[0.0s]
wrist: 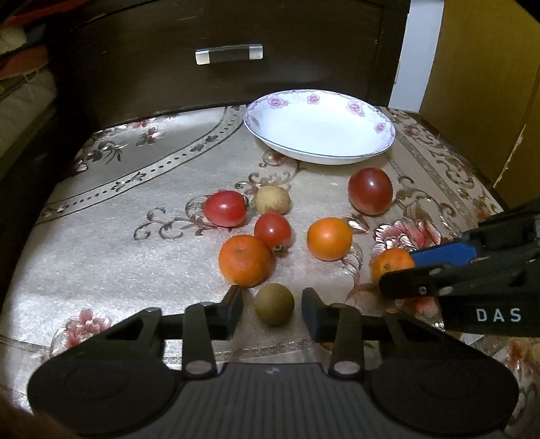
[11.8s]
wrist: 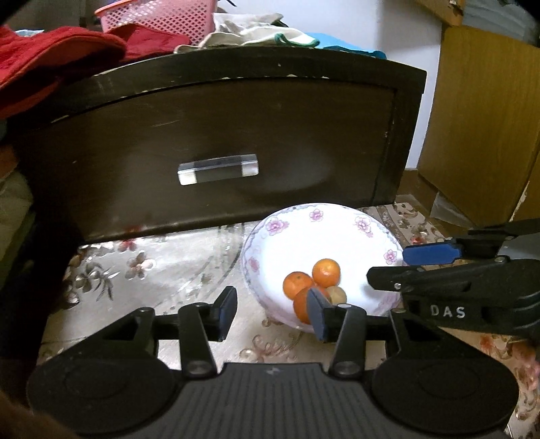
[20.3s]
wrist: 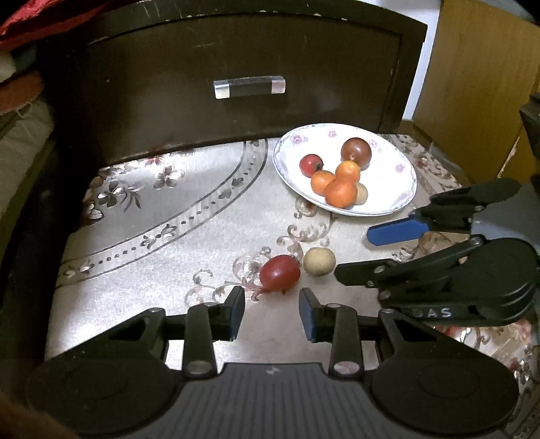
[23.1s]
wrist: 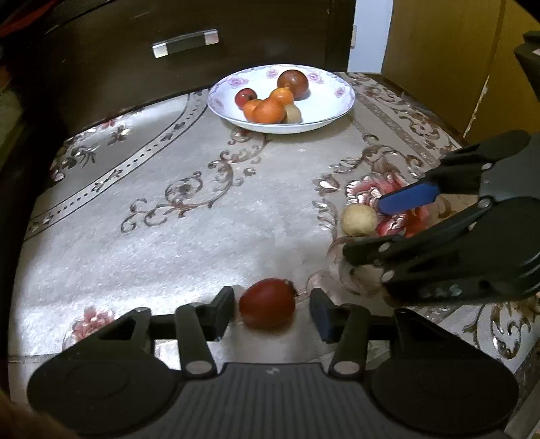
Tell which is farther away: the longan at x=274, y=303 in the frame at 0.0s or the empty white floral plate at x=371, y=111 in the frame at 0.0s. Of the longan at x=274, y=303 in the frame at 0.0s and the empty white floral plate at x=371, y=111 in the frame at 0.0s, the more remote from the camera is the empty white floral plate.
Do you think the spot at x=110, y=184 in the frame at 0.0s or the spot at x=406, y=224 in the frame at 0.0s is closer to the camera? Of the two, the spot at x=110, y=184 in the frame at 0.0s and the spot at x=406, y=224 in the frame at 0.0s, the one nearest the camera is the spot at x=406, y=224 in the frame at 0.0s.
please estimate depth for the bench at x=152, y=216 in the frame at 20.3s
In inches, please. The bench at x=152, y=216 in the frame at 20.3s lies at roughly 10.3 in from the camera.
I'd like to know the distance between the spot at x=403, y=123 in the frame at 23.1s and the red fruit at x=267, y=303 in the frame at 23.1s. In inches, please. The estimated distance from the red fruit at x=267, y=303 in the frame at 23.1s to the spot at x=403, y=123 in the frame at 23.1s is 11.6 in.
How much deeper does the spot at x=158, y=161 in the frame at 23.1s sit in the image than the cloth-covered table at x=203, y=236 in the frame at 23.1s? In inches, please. The distance from the camera to the spot at x=158, y=161 in the frame at 23.1s minus the distance to the cloth-covered table at x=203, y=236 in the frame at 23.1s comes out to 2.1 in.
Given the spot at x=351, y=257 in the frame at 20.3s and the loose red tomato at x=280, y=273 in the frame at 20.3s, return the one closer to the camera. When the spot at x=351, y=257 in the frame at 20.3s and the loose red tomato at x=280, y=273 in the frame at 20.3s are compared by distance to the camera, the closer is the loose red tomato at x=280, y=273 in the frame at 20.3s.
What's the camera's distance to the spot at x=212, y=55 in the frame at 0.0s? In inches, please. The estimated depth of the spot at x=212, y=55 in the frame at 0.0s from the camera is 10.2 in.
